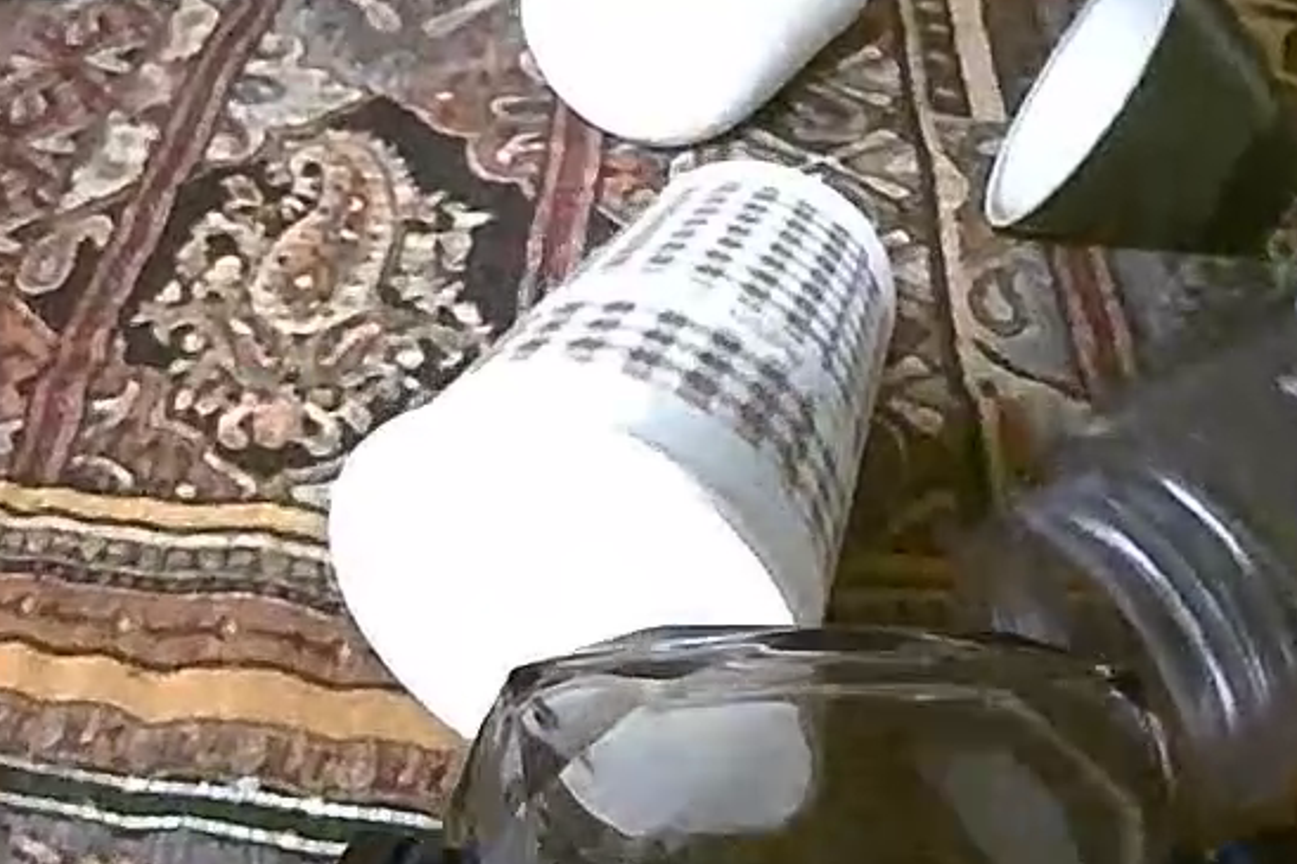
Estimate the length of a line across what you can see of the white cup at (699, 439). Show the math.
Actual size ≈ 10.4 cm
Edge pixels: (404, 686), (891, 279)
Size in the image = √((891 - 404)² + (686 - 279)²) = 635 px
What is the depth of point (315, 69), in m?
0.360
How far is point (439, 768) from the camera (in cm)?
22.1
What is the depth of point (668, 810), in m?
0.109
